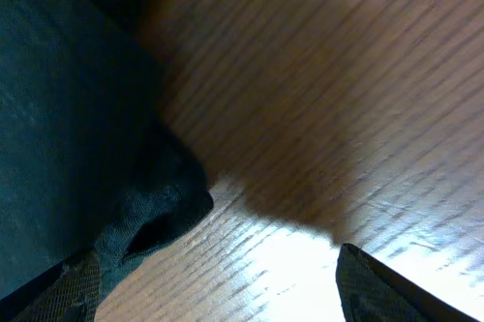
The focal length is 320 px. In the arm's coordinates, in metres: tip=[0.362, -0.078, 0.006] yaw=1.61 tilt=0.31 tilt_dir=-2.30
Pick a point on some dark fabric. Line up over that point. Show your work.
Dark fabric: pixel (35, 83)
Where the gripper would land: (228, 241)
Gap right in the picture ≈ -0.060 m
Gap up in the picture ≈ 0.055 m
Picture right, in the arm's axes = (cos(yaw), sin(yaw)) = (cos(1.61), sin(1.61)) = (-0.039, 0.999)
Picture up, in the arm's axes = (-sin(yaw), cos(yaw)) = (-0.999, -0.039)
Move = gap right * picture right + gap up * picture up = -0.060 * (-0.039, 0.999) + 0.055 * (-0.999, -0.039) = (-0.053, -0.062) m
New position = tip + move = (0.362, -0.078) + (-0.053, -0.062) = (0.309, -0.140) m
Length of the move = sqrt((-0.053)^2 + (-0.062)^2) = 0.082 m
Lined up to begin with (within 0.02 m)? 0.082 >= 0.02, so no
